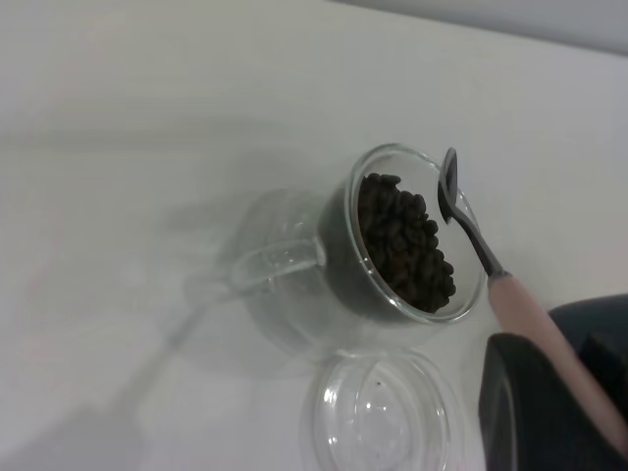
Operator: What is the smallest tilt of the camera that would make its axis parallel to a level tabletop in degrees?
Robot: 48 degrees.
